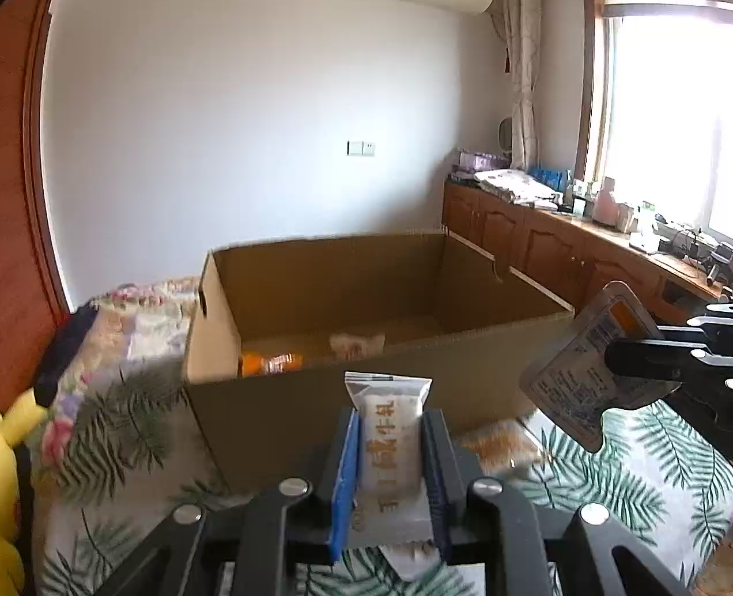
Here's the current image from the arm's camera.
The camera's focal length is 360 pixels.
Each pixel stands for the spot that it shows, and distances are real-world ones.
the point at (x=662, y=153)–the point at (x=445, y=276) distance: 1.7 metres
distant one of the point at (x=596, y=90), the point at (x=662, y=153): the point at (x=596, y=90)
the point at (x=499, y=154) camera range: 2.2 metres
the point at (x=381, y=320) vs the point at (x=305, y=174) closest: the point at (x=381, y=320)
